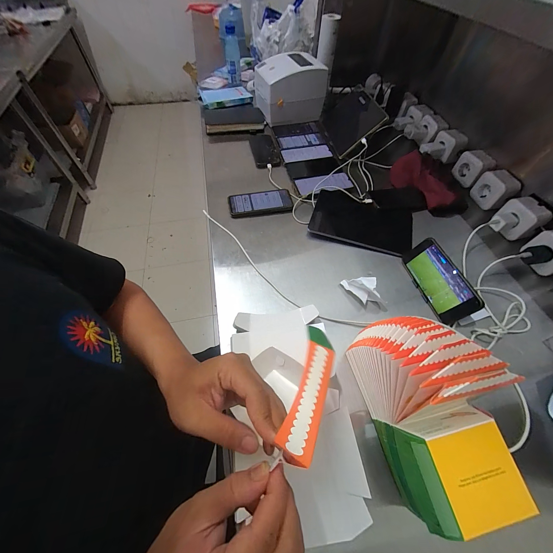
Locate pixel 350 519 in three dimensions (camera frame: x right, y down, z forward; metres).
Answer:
(0.095, 0.313, 0.316)

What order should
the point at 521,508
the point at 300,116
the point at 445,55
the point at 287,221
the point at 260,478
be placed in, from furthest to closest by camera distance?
the point at 445,55 → the point at 300,116 → the point at 287,221 → the point at 521,508 → the point at 260,478

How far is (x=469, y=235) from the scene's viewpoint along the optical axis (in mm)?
639

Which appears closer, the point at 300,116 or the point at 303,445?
the point at 303,445

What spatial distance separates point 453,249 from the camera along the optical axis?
66.6 centimetres

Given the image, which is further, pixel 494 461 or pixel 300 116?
pixel 300 116

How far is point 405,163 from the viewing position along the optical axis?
29.42 inches

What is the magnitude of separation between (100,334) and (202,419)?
138mm

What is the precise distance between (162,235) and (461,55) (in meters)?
1.832

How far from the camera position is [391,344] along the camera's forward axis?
320 millimetres

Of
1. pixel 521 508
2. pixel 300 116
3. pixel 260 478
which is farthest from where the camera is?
pixel 300 116

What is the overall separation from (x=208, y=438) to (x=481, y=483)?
11.61 inches

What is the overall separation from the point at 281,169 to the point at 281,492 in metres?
0.794

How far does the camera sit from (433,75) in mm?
1120

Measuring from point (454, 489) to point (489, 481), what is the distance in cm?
4.0

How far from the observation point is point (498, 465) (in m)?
0.271

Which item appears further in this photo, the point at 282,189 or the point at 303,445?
the point at 282,189

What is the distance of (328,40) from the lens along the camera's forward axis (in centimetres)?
96.2

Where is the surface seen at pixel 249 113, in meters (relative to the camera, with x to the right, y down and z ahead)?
(-0.109, -0.658, 0.995)

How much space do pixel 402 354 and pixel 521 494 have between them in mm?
178

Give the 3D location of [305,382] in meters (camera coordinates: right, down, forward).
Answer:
(0.028, 0.103, 0.238)

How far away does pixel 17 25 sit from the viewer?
1.637 meters

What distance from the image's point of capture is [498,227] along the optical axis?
596mm
